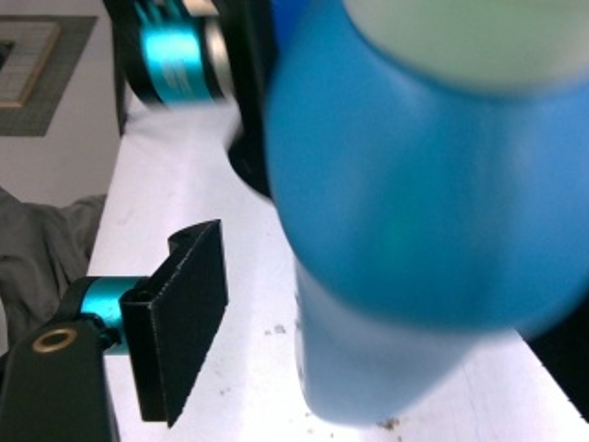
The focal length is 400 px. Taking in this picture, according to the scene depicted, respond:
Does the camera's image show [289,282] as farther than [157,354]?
Yes

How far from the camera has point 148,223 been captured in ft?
1.209

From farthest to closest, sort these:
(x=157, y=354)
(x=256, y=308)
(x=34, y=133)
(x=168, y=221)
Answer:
1. (x=34, y=133)
2. (x=168, y=221)
3. (x=256, y=308)
4. (x=157, y=354)

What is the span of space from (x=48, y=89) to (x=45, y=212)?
1.250m

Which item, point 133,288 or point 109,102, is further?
point 109,102

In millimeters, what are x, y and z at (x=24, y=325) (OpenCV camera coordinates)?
(-249, 96, 384)

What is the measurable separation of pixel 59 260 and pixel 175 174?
144 millimetres

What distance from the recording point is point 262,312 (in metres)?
0.322

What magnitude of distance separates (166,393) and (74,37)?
185.7 cm

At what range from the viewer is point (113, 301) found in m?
0.074

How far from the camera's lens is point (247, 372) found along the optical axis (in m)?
0.300

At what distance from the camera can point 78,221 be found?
0.420 meters

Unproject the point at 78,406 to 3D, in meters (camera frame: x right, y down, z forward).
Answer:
(-0.027, 0.023, 0.052)

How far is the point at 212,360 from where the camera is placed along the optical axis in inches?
12.09

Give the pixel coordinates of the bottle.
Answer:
[446, 185]

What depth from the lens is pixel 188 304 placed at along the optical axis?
3.16 inches

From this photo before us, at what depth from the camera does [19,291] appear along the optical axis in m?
0.380

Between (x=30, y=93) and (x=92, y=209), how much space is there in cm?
129.1
